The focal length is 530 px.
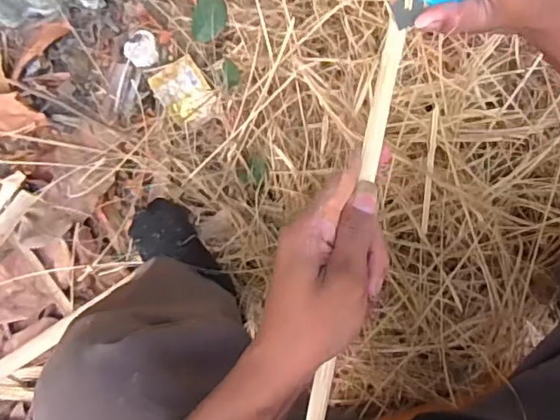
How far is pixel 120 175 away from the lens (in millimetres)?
902

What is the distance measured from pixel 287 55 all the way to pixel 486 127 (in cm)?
31.5

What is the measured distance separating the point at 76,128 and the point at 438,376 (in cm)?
69.3

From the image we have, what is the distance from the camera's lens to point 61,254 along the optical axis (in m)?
0.913

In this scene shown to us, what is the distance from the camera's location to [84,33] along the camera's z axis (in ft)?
3.182

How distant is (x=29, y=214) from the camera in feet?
3.028

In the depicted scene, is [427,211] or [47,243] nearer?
[427,211]

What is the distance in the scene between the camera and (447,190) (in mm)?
659

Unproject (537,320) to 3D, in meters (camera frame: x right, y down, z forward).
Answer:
(0.344, 0.147, 0.663)

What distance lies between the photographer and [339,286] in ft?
0.962

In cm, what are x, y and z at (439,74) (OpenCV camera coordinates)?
(21.2, -17.7, 67.8)

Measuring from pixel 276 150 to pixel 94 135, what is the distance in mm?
304

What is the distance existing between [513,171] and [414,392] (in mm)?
314

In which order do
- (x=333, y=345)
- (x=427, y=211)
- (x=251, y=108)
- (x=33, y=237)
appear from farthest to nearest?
(x=33, y=237), (x=251, y=108), (x=427, y=211), (x=333, y=345)

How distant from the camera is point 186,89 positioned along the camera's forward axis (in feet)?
2.945

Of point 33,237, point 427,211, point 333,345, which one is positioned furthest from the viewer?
point 33,237

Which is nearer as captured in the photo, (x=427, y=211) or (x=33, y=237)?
(x=427, y=211)

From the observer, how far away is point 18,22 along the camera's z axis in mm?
1003

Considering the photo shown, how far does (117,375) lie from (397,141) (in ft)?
1.502

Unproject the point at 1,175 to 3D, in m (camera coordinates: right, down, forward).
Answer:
(-0.435, -0.054, 0.941)

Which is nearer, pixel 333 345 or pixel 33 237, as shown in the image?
pixel 333 345

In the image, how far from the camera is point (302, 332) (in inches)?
11.66

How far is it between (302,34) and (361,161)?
0.542 metres
